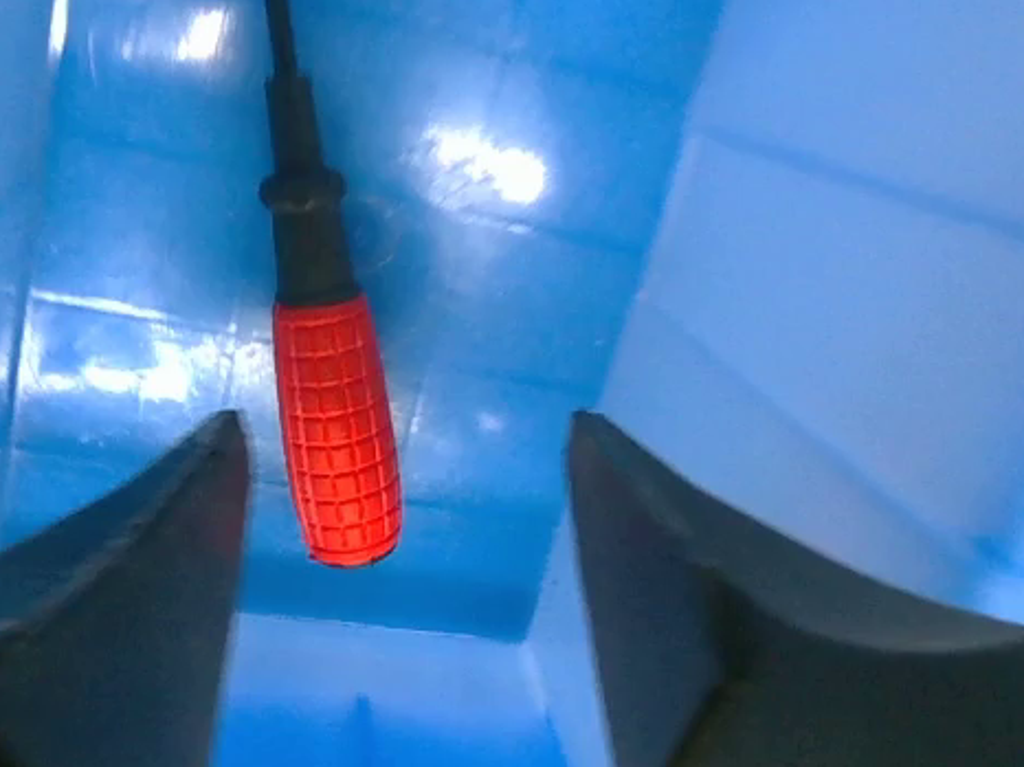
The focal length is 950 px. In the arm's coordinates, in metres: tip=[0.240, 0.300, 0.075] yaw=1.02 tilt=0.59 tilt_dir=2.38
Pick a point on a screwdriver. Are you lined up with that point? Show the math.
Screwdriver: pixel (332, 379)
Where the gripper would land: (387, 356)
Offset right in the picture ~ -0.011 m
Offset up in the picture ~ -0.002 m
Picture right, in the arm's axes = (cos(yaw), sin(yaw)) = (cos(1.02), sin(1.02)) = (0.523, 0.852)
Picture up, in the arm's axes = (-sin(yaw), cos(yaw)) = (-0.852, 0.523)
Move = offset right * picture right + offset up * picture up = -0.011 * (0.523, 0.852) + (-0.002) * (-0.852, 0.523) = (-0.004, -0.010) m
New position = tip + move = (0.240, 0.300) + (-0.004, -0.010) = (0.236, 0.290) m
Length of the move = sqrt((-0.004)**2 + (-0.010)**2) = 0.011 m
Lined up (within 0.02 m)? 0.011 < 0.02, so yes
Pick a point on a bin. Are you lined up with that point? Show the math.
Bin: pixel (811, 67)
Where the gripper would land: (387, 356)
Offset right in the picture ~ 0.071 m
Offset up in the picture ~ 0.055 m
Picture right, in the arm's axes = (cos(yaw), sin(yaw)) = (cos(1.02), sin(1.02)) = (0.523, 0.852)
Picture up, in the arm's axes = (-sin(yaw), cos(yaw)) = (-0.852, 0.523)
Move = offset right * picture right + offset up * picture up = 0.071 * (0.523, 0.852) + 0.055 * (-0.852, 0.523) = (-0.010, 0.089) m
New position = tip + move = (0.240, 0.300) + (-0.010, 0.089) = (0.230, 0.389) m
Length of the move = sqrt((-0.010)**2 + 0.089**2) = 0.090 m
Lined up (within 0.02 m)? 0.090 >= 0.02, so no
